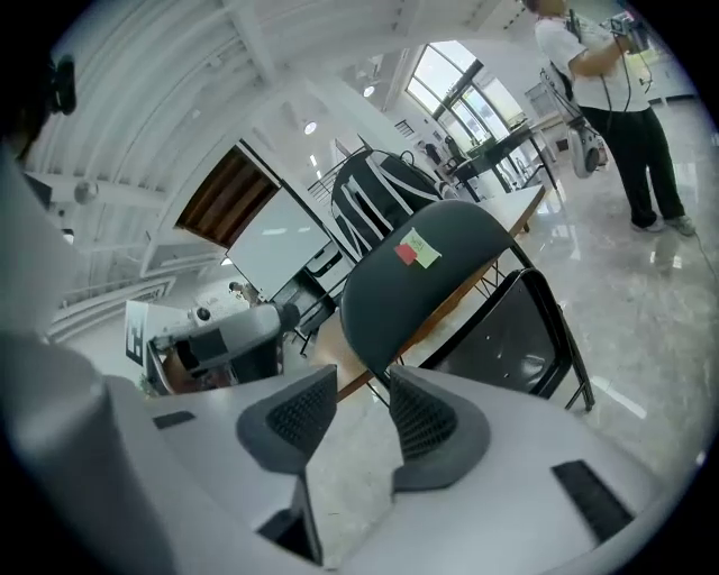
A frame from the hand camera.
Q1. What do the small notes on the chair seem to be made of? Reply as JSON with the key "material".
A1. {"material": "paper"}

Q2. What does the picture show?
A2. A fisheye view past a gripper's two dark-padded jaws shows a black folding chair by a table in a bright white room, with a person standing on the right.

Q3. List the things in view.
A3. In view are a gripper, a folding chair with sticky notes, a table, a black bag with pale straps, a whiteboard, a person, windows and ceiling lights.

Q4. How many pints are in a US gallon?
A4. Eight pints

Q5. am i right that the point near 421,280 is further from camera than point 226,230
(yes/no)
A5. no

